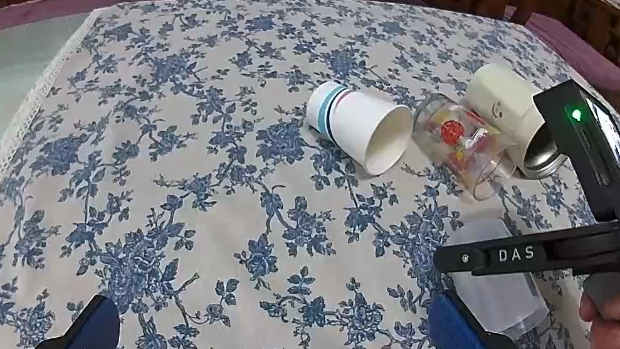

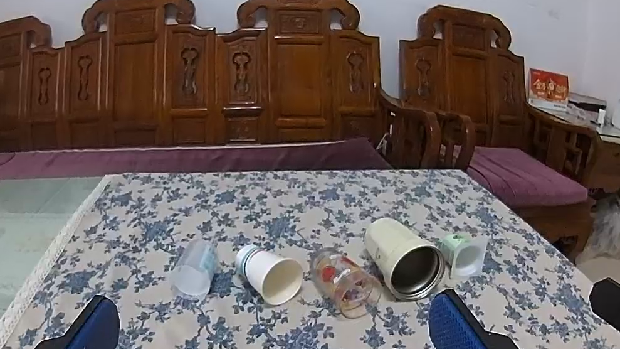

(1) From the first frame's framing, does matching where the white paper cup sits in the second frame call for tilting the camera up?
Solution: yes
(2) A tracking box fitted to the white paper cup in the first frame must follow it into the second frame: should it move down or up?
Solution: down
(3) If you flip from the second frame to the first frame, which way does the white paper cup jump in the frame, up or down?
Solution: up
